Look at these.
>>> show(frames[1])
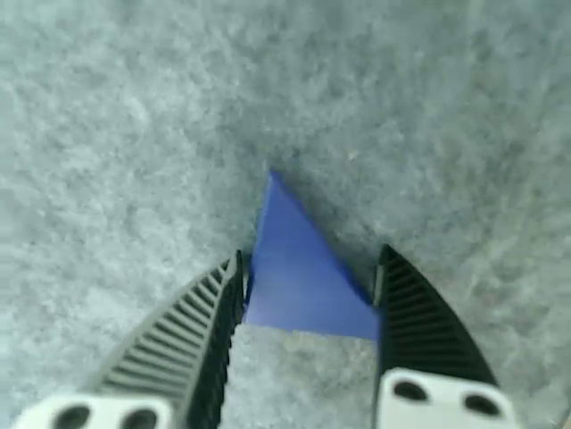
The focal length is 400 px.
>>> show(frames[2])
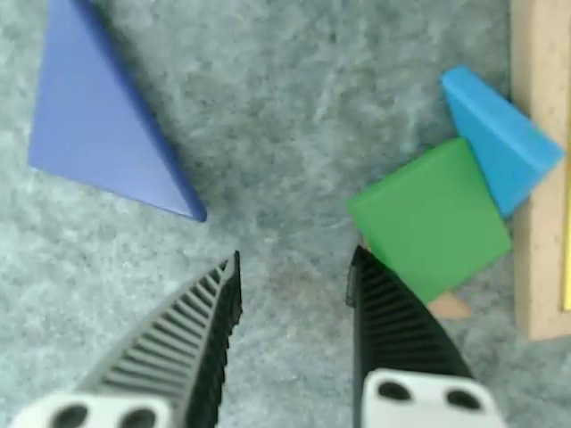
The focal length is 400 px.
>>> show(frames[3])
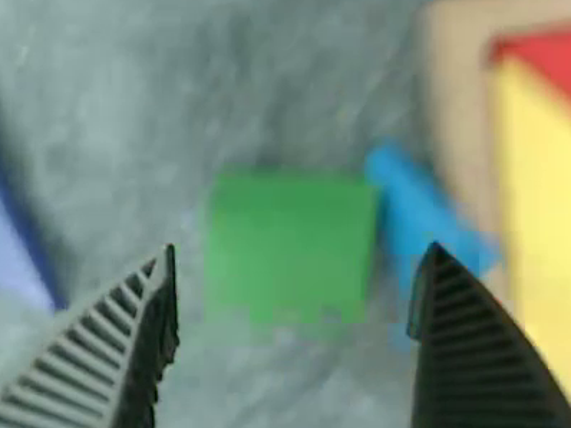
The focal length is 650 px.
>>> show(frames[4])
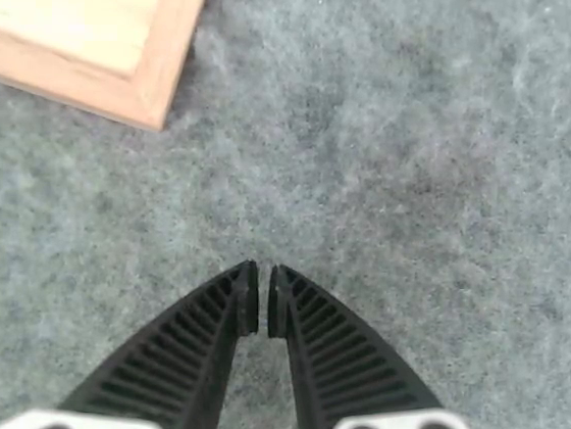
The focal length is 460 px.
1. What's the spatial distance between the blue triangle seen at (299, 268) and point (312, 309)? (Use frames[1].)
13 mm
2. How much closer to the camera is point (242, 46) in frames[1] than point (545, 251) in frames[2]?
26 mm
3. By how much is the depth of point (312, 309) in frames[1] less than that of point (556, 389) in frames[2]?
36 mm
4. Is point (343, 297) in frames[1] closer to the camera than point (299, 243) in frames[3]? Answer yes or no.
yes
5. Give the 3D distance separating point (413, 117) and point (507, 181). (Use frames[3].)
22 mm
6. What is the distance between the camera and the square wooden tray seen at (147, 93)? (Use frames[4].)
124 mm
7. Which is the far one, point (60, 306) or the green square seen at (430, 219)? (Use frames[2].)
point (60, 306)
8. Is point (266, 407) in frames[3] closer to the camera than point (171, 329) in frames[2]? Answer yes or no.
no
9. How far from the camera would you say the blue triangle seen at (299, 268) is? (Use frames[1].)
101 mm
